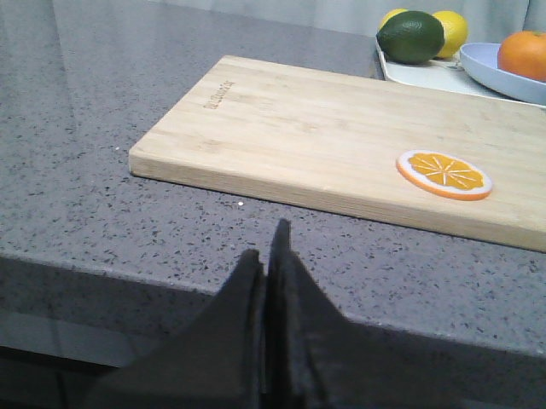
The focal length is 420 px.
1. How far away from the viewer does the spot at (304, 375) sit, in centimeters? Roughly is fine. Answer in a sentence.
The z-distance from the camera to the spot at (304, 375) is 7 centimeters.
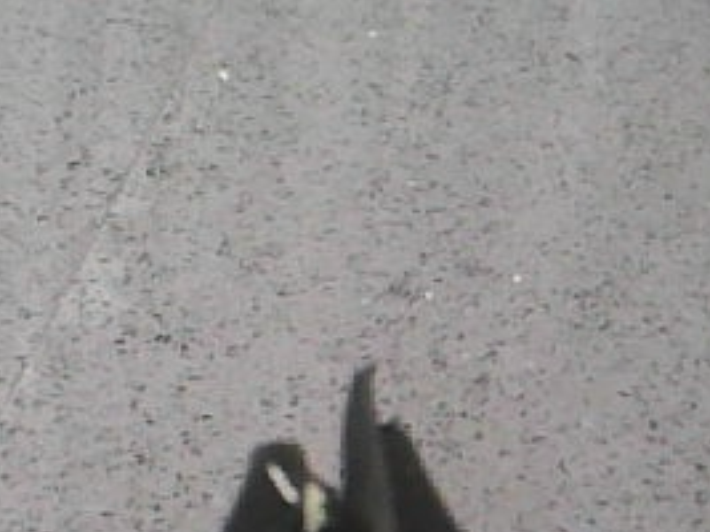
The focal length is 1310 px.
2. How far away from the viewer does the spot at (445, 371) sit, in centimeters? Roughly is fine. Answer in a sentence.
The z-distance from the camera to the spot at (445, 371) is 32 centimeters.
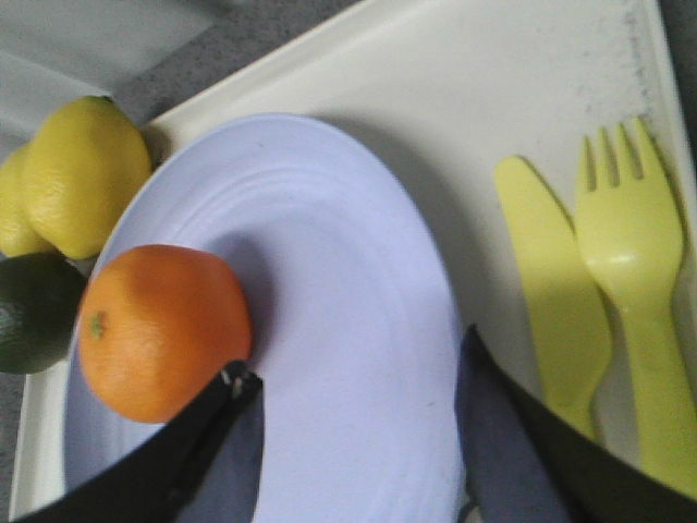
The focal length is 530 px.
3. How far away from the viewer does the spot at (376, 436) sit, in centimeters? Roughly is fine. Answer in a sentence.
The z-distance from the camera to the spot at (376, 436) is 19 centimeters.
